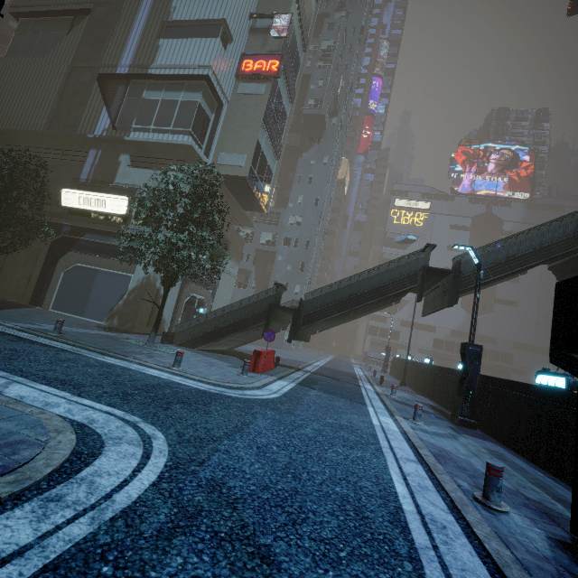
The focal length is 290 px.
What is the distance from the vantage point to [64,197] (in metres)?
18.6

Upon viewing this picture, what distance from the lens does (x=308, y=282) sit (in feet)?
123

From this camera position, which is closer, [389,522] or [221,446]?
[389,522]

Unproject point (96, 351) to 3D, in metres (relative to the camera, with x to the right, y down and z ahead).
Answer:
(-6.21, 2.02, 9.31)

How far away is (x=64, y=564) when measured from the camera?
1994 mm

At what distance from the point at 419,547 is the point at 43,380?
6615 millimetres

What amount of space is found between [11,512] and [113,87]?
2750cm

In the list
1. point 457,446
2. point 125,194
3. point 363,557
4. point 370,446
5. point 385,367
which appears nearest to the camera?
point 363,557

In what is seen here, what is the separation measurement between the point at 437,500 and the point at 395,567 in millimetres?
2061

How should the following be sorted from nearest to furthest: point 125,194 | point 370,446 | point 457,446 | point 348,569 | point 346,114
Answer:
point 348,569, point 370,446, point 457,446, point 125,194, point 346,114

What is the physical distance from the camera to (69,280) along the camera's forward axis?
59.9 ft

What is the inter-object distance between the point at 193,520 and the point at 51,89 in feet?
101

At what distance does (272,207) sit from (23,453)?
4170 centimetres

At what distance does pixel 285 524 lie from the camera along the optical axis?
115 inches

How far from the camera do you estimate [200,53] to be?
19.7 meters

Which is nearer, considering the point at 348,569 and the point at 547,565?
the point at 348,569

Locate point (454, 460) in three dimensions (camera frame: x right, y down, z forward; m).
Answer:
(3.62, 3.74, 6.32)

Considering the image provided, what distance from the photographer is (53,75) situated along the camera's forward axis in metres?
22.1

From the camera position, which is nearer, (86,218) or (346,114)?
(86,218)

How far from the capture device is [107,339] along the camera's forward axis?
39.3 feet

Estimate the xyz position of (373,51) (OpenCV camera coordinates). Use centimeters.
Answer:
(2288, -6449, 7831)

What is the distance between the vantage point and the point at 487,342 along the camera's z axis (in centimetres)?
7288

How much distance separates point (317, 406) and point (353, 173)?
257 feet
